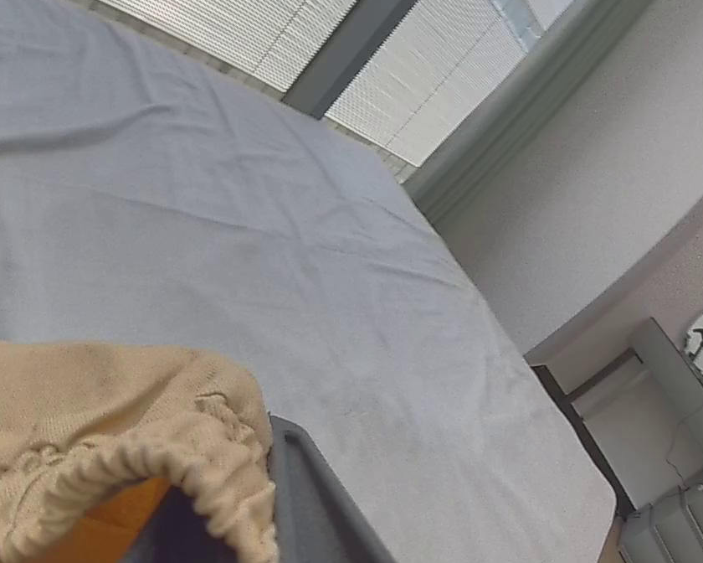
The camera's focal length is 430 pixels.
Q1. Is the distance from the camera to the spot at column 568, row 118 greater than the distance to the spot at column 360, row 140? Return JSON.
A1. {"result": true}

Q2. i need the depth for the spot at column 376, row 162
(in centimetres) A rough figure will do. Return JSON.
A2. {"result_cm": 159}

Q3. How distant is the spot at column 202, row 137 from the spot at column 568, row 118? (in centimetres) A rough figure will do. Return JSON.
A3. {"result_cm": 192}

Q4. What's the distance to the spot at column 32, row 302 from the camera position? (in centimetres) A rough figure will do. Return JSON.
A4. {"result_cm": 32}

Q5. Has the spot at column 2, row 43 got more than 20 centimetres of space between it and the camera? Return JSON.
A5. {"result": true}

Q6. what is distance of the spot at column 202, row 137 to the camera
(in centimetres) A rough figure will do. Return JSON.
A6. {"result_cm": 74}

